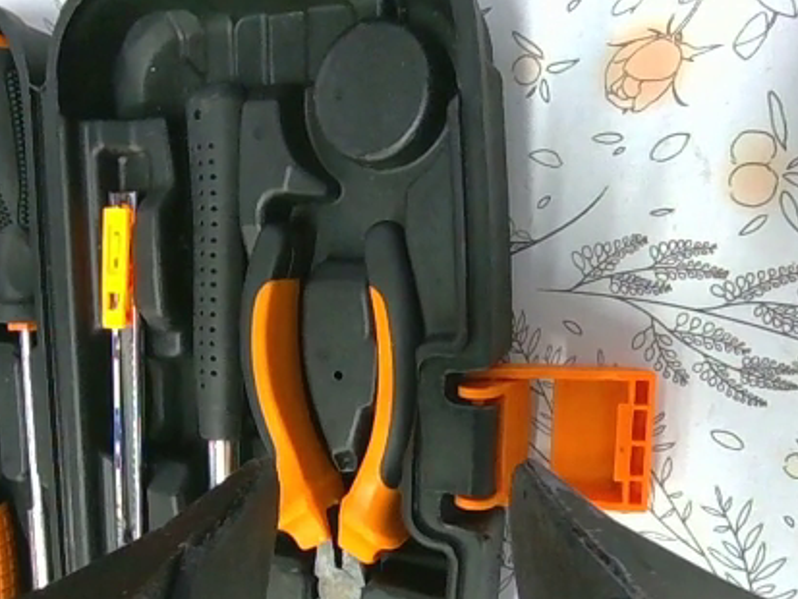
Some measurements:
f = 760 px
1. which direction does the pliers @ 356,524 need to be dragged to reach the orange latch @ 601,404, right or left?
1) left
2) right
2)
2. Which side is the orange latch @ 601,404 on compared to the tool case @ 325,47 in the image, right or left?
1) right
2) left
1)
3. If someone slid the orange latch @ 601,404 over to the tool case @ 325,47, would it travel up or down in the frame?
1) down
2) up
2)
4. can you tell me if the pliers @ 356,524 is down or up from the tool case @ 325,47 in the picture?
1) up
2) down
2)
